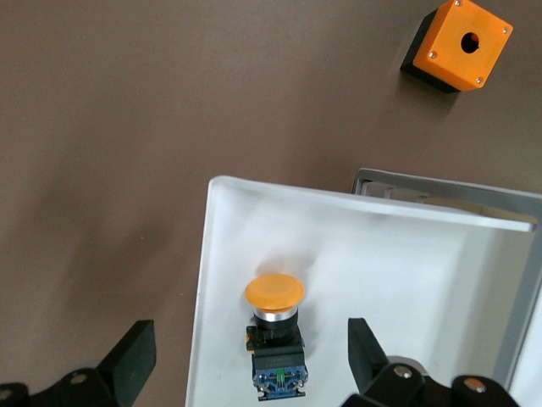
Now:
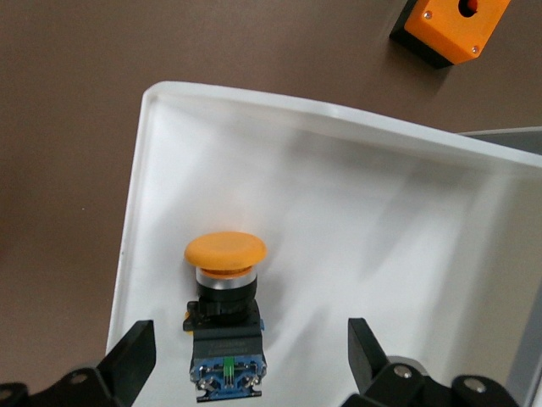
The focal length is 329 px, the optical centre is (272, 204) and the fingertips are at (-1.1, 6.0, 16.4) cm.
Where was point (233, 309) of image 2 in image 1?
[282, 334]
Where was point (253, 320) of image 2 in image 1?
[296, 340]
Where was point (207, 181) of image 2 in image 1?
[256, 238]
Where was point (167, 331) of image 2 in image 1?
[231, 348]
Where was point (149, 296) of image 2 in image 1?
[218, 324]
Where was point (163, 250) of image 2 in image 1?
[227, 289]
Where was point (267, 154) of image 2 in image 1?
[300, 215]
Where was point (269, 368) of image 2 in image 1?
[309, 373]
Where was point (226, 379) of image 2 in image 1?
[279, 384]
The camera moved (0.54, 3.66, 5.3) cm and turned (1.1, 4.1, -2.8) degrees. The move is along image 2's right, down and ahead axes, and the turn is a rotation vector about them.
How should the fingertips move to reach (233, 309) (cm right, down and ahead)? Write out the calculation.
Same point in image 1: (282, 334)
Lens distortion: small
With the camera's turn undone = (282, 334) rotated by (-1.1, -4.1, 2.8) degrees = (252, 341)
Parallax in y = 341 - 309 = 32 px
Pixels from centre = 341 - 204 = 137 px
Depth = (focal length · move down - pixels from centre · move ahead) / parallax = (329 · 3.66 - 137 · 5.3) / 32 = (1204.14 - 726.1) / 32 = 478.04 / 32 = 14.9 cm
Right of the camera = (x - centre x) · depth / focal length = (233 - 272) · 14.9 / 329 = -1.8 cm
Down from the camera = (y - centre y) · depth / focal length = (309 - 204) · 14.9 / 329 = 4.8 cm
From the fingertips = (right, down, depth) - fingertips = (-1.8, 4.8, 14.9) - (-1.1, 6.0, 16.4) = (-0.7, -1.2, -1.5) cm
If I closed now, would that point be between the fingertips? maybe
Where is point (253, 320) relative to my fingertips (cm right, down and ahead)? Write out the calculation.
Same point in image 1: (296, 340)
Lens distortion: small
With the camera's turn undone = (296, 340) rotated by (-1.1, -4.1, 2.8) degrees = (266, 348)
Parallax in y = 348 - 320 = 28 px
Pixels from centre = 348 - 204 = 144 px
Depth = (focal length · move down - pixels from centre · move ahead) / parallax = (329 · 3.66 - 144 · 5.3) / 28 = (1204.14 - 763.2) / 28 = 440.94 / 28 = 15.7 cm
Right of the camera = (x - centre x) · depth / focal length = (253 - 272) · 15.7 / 329 = -0.9 cm
Down from the camera = (y - centre y) · depth / focal length = (320 - 204) · 15.7 / 329 = 5.5 cm
From the fingertips = (right, down, depth) - fingertips = (-0.9, 5.5, 15.7) - (-1.1, 6.0, 16.4) = (0.2, -0.5, -0.7) cm
If I closed now, would that point be between the fingertips? yes
